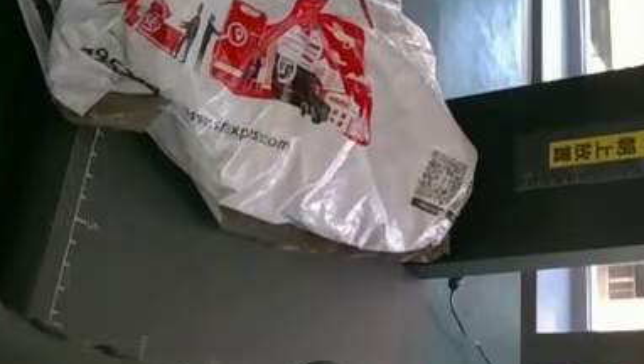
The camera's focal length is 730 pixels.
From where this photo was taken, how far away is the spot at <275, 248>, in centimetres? I'd estimate 42.4 centimetres.
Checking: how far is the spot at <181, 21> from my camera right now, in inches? Close to 11.2 inches.
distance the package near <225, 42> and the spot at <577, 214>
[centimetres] About 31.3 centimetres apart.
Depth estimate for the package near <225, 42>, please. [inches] Roughly 11.9 inches from the viewpoint.
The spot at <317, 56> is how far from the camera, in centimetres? Maybe 34.8 centimetres.
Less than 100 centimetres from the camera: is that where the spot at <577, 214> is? yes
